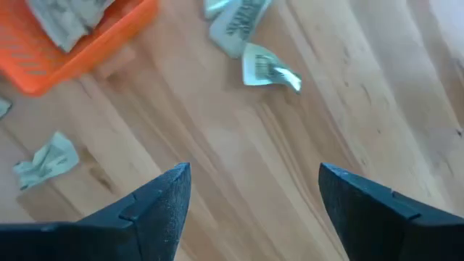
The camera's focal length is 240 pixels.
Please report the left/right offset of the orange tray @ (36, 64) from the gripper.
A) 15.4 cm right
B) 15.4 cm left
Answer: B)
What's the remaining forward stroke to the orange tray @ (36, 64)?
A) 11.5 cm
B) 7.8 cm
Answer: B)
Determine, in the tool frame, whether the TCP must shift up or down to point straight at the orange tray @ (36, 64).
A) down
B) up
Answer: B)
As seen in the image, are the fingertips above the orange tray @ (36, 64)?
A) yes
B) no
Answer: B)
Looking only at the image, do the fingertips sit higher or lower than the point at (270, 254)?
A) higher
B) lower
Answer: A)
